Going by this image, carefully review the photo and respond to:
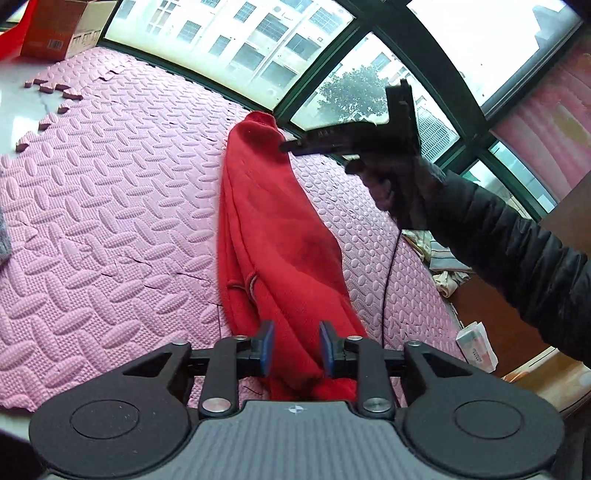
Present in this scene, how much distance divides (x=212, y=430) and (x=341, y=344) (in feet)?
0.246

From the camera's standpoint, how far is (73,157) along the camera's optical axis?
8.24 inches

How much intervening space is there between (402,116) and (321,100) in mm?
548

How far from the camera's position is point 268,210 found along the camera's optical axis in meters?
0.333

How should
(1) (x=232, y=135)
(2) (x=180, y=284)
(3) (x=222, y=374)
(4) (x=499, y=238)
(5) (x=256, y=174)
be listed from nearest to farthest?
(3) (x=222, y=374) → (2) (x=180, y=284) → (4) (x=499, y=238) → (5) (x=256, y=174) → (1) (x=232, y=135)

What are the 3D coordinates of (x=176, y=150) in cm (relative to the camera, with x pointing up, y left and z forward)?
(15.2, 16.8, 33.5)

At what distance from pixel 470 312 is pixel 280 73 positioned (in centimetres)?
85.1

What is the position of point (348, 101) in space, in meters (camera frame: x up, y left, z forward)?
(0.480, -0.155, 0.723)

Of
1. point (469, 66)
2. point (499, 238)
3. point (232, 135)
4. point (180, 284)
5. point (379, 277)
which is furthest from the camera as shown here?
point (469, 66)

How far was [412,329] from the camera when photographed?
17.51 inches

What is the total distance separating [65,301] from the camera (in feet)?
0.459

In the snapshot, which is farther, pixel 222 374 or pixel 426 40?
pixel 426 40

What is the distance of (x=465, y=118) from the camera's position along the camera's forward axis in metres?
0.742

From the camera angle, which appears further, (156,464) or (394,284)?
(394,284)

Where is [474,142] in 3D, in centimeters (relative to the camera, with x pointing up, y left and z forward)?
(44.9, -67.8, 82.0)

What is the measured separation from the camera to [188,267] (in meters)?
0.237

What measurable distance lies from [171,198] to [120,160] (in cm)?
8.4

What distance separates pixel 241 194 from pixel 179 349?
259mm

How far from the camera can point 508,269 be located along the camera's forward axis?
0.278 m

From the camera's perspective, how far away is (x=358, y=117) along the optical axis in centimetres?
77.2

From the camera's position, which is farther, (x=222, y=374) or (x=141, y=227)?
(x=141, y=227)

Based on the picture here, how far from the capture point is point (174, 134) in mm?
355

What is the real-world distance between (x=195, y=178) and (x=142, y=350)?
0.772 ft
